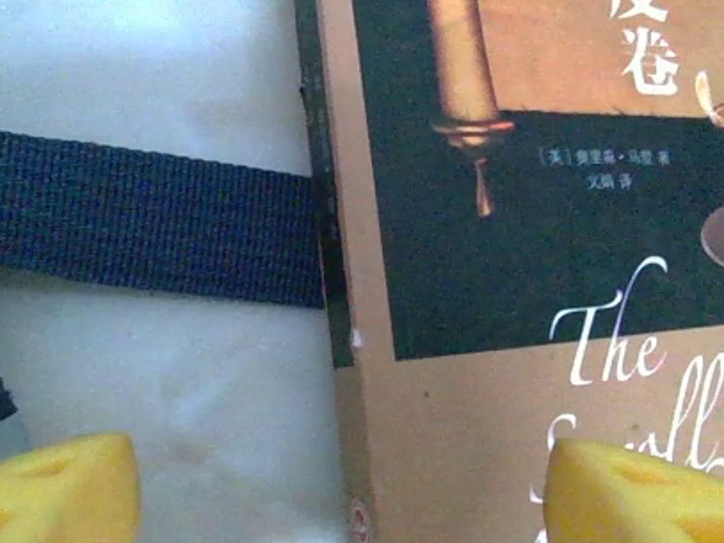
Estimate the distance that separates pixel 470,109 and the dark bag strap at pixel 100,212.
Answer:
6.9 centimeters
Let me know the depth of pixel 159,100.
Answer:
12.7 centimeters
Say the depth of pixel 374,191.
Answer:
12.1 centimeters
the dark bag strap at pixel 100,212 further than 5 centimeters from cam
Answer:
Yep
